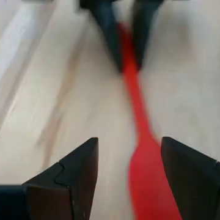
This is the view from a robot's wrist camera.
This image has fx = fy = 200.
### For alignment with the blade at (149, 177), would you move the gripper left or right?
Right.

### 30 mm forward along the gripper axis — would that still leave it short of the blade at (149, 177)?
No.

